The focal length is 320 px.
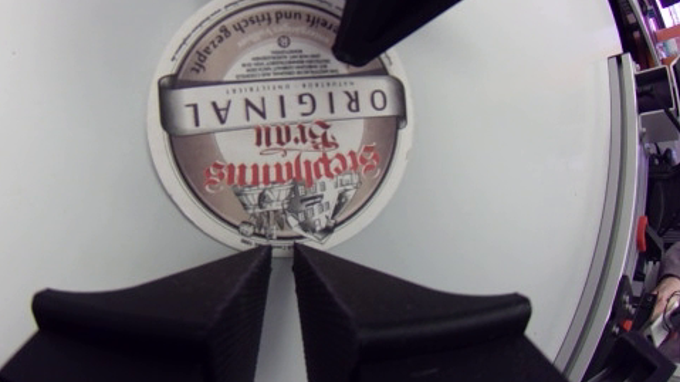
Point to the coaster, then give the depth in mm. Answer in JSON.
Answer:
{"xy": [277, 112], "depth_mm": 108}

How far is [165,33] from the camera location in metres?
0.097

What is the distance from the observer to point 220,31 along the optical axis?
0.101 metres

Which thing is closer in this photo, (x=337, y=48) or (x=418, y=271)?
(x=337, y=48)

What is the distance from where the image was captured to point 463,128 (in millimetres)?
155

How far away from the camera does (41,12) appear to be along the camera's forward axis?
72 mm

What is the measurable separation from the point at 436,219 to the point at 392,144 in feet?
0.149

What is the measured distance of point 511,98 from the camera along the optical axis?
175 mm

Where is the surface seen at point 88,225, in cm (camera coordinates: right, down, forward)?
(-8.6, 1.4, 8.7)

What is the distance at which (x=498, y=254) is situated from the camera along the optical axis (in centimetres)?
16.9

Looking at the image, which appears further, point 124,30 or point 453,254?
point 453,254

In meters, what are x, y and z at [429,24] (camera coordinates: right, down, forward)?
(0.050, -0.083, 0.147)

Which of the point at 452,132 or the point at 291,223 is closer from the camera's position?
the point at 291,223

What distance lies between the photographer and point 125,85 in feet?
0.300

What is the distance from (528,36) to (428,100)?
0.437 feet

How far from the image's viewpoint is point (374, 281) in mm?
87

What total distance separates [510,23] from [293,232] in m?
0.201

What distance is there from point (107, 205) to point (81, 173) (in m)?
0.015
